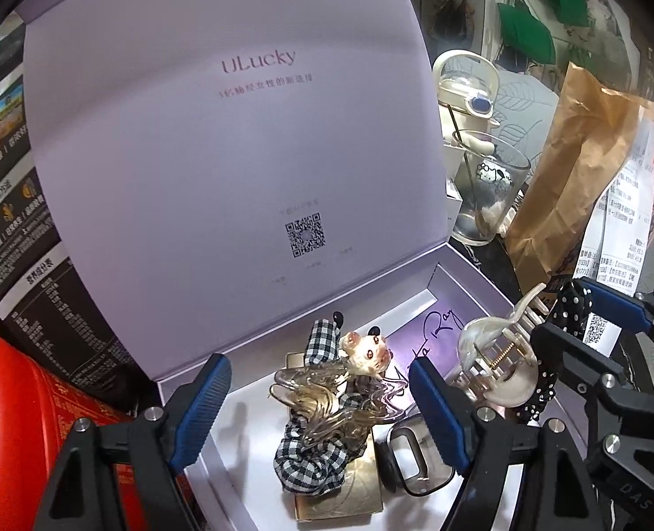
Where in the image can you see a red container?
(16, 410)

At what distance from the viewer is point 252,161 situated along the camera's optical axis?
11.0 cm

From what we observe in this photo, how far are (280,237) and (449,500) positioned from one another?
0.20 meters

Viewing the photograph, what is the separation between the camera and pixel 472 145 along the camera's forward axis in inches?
10.45

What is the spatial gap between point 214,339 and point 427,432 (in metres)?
0.15

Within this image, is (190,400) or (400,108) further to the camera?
(400,108)

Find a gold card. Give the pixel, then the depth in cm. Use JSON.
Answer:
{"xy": [345, 494], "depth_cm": 9.9}

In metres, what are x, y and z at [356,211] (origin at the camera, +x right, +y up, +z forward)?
(0.016, 0.029, 0.144)

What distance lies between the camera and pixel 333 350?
0.443 feet

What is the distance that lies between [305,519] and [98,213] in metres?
0.17

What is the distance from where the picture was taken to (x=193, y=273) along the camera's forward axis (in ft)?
0.38

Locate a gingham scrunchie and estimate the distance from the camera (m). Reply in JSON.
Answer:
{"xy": [315, 459], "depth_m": 0.091}

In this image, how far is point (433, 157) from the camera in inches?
6.20

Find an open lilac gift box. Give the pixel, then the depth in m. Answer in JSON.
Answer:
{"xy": [200, 302], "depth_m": 0.121}

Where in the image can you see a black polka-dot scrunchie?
(571, 304)

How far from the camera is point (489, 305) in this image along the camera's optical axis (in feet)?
0.57

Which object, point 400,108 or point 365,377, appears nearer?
point 365,377

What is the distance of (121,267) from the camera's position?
3.76 inches

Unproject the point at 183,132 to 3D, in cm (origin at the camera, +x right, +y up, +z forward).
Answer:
(-5.7, 5.6, 9.1)

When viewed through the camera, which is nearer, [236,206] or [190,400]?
[190,400]

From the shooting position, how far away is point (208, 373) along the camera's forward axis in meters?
0.09

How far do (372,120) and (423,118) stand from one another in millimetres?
41

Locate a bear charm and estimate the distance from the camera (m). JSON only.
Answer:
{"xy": [364, 351], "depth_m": 0.104}
